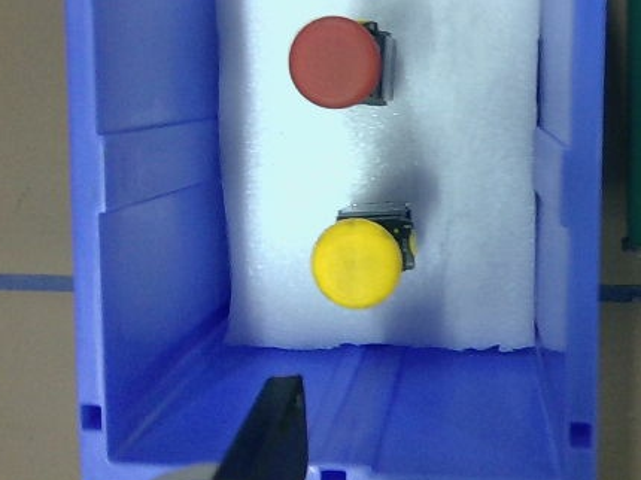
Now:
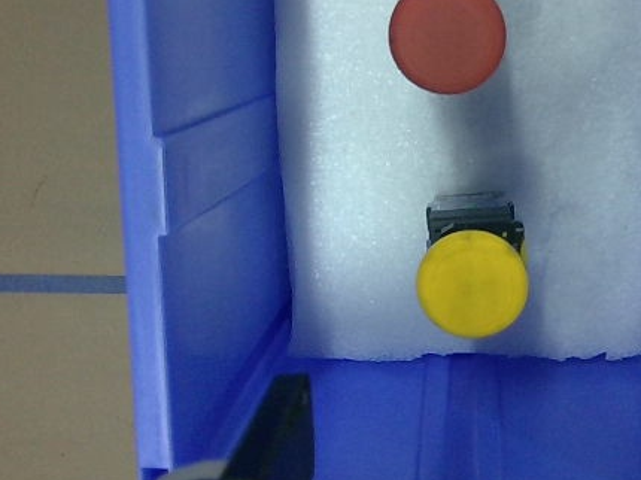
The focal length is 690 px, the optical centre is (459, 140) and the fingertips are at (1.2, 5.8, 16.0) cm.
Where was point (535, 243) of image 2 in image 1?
[435, 247]
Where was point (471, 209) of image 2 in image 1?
[375, 212]
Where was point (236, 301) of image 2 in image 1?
[175, 288]
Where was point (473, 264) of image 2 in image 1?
[355, 244]
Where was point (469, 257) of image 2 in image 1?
[352, 239]
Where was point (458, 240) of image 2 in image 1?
[343, 226]
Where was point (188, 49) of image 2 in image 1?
[135, 73]
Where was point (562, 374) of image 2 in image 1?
[461, 363]
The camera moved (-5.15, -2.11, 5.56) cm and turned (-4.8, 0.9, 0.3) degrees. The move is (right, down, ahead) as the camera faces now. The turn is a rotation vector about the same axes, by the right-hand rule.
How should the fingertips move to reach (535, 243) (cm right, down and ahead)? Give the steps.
Same point in image 1: (435, 247)
Lens distortion: small
With the camera's turn undone = (435, 247) rotated by (4.8, -0.9, -0.3) degrees = (425, 189)
Parallax in x = 425 − 535 = -110 px
Pixels from centre = 425 − 459 = -34 px
Depth = (focal length × move right − pixels from centre × move ahead) ÷ parallax = (690 × (-5.15) − (-34) × 5.56) ÷ (-110) = (-3553.5 − (-189.04)) ÷ (-110) = -3364.46 ÷ (-110) = 30.6 cm
Right of the camera = (x − centre x) × depth ÷ focal length = (535 − 459) × 30.6 ÷ 690 = 3.4 cm
Down from the camera = (y − centre y) × depth ÷ focal length = (243 − 140) × 30.6 ÷ 690 = 4.6 cm
From the fingertips = (right, down, depth) − fingertips = (3.4, 4.6, 30.6) − (1.2, 5.8, 16.0) = (2.2, -1.2, 14.6) cm
Would the fingertips close on that exact spot? no
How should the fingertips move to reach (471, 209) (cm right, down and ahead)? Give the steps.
Same point in image 1: (375, 212)
Lens distortion: small
With the camera's turn undone = (375, 212) rotated by (4.8, -0.9, -0.3) degrees = (365, 154)
Parallax in x = 365 − 471 = -106 px
Pixels from centre = 365 − 459 = -94 px
Depth = (focal length × move right − pixels from centre × move ahead) ÷ parallax = (690 × (-5.15) − (-94) × 5.56) ÷ (-106) = (-3553.5 − (-522.64)) ÷ (-106) = -3030.86 ÷ (-106) = 28.6 cm
Right of the camera = (x − centre x) × depth ÷ focal length = (471 − 459) × 28.6 ÷ 690 = 0.5 cm
Down from the camera = (y − centre y) × depth ÷ focal length = (209 − 140) × 28.6 ÷ 690 = 2.9 cm
From the fingertips = (right, down, depth) − fingertips = (0.5, 2.9, 28.6) − (1.2, 5.8, 16.0) = (-0.7, -2.9, 12.6) cm
Would the fingertips close on that exact spot? no
